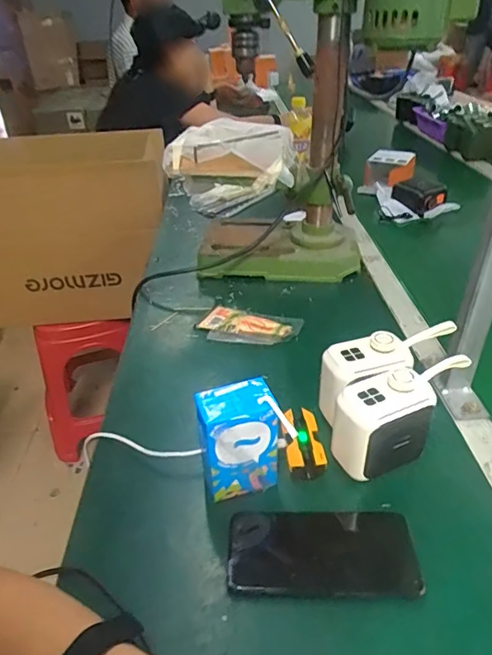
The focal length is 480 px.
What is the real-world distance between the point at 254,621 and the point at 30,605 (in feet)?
0.535

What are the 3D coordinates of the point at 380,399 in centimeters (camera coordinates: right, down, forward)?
(12.4, 6.6, 43.9)

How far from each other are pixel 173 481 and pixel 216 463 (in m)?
0.074

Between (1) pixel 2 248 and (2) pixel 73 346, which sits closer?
(1) pixel 2 248

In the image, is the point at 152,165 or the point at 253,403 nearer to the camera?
the point at 253,403

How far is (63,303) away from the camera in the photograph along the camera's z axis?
1.341m

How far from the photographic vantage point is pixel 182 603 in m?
0.384

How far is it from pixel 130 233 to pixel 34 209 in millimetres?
229

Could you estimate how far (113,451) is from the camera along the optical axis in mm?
508

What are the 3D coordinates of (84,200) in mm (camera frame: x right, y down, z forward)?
(-385, -302, 1139)

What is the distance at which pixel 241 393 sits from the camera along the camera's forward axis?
426mm

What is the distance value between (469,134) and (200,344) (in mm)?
1178

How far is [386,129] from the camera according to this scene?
201.1 cm

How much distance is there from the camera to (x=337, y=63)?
671 mm

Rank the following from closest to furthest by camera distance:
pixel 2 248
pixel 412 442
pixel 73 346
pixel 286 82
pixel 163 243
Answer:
pixel 412 442 < pixel 163 243 < pixel 2 248 < pixel 73 346 < pixel 286 82

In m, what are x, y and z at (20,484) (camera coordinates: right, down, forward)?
(-0.695, 0.484, 1.471)

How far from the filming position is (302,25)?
716 mm

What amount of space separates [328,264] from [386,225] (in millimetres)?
314

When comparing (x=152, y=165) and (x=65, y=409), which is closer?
(x=152, y=165)

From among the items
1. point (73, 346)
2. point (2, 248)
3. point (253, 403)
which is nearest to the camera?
point (253, 403)

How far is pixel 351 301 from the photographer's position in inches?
30.79

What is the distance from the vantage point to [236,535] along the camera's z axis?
1.608 ft

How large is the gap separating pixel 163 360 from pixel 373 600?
39.9 cm
